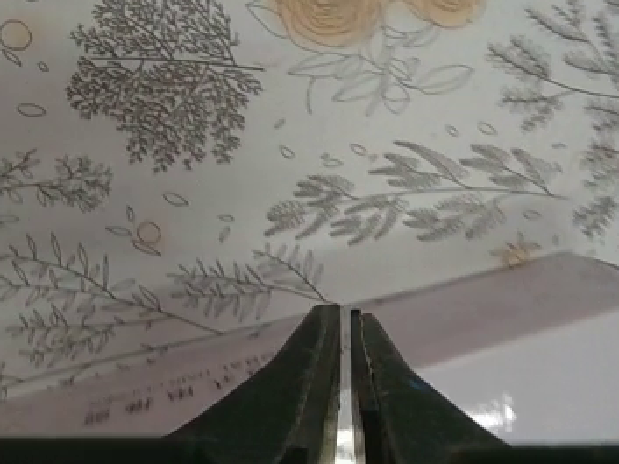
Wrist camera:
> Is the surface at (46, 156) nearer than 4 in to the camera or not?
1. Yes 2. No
2
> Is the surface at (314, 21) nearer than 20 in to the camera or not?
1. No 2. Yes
2
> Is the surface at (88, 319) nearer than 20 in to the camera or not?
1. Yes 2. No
1
